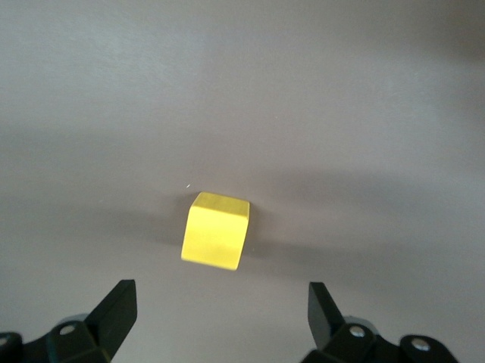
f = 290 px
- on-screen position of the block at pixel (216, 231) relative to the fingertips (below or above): above
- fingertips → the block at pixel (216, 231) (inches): 3.2
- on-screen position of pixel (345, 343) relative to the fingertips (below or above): below
